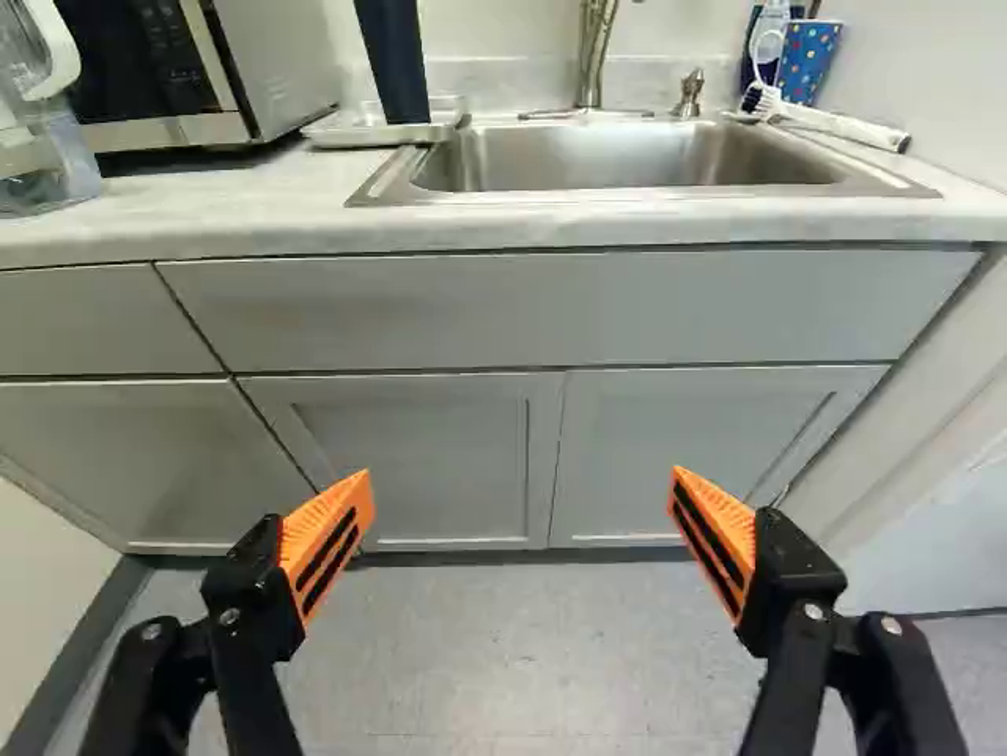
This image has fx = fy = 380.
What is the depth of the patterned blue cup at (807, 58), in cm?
67.1
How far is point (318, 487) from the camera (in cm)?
71.8
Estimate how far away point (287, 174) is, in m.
0.484
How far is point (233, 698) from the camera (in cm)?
8.4
